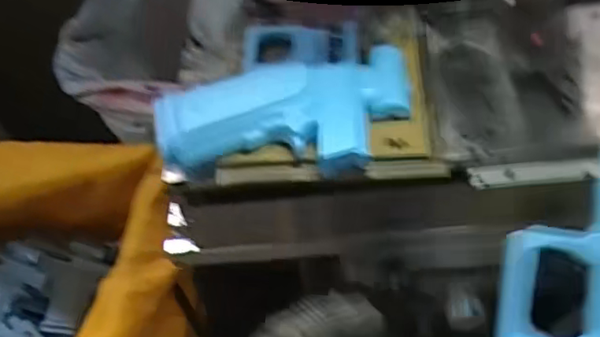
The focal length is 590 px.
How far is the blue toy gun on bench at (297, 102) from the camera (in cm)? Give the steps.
Edges: (154, 107), (409, 97)
True size ≈ 13.4 cm
Size in the image = sqrt((409 - 154)^2 + (107 - 97)^2) = 255 px
Depth = focal length * true size / size in the image = 590 * 13.4 / 255 = 31.0 cm
